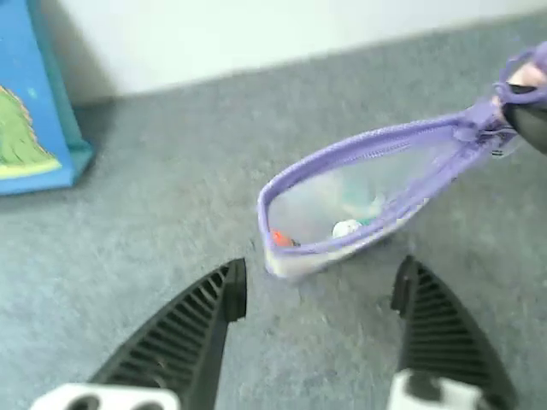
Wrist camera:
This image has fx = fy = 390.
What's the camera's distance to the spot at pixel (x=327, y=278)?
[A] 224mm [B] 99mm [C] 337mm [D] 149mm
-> [C] 337mm
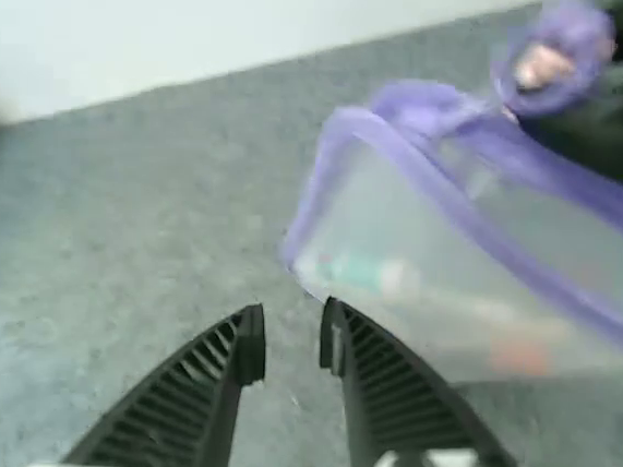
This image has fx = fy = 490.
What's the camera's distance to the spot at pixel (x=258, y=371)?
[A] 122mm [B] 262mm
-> [A] 122mm
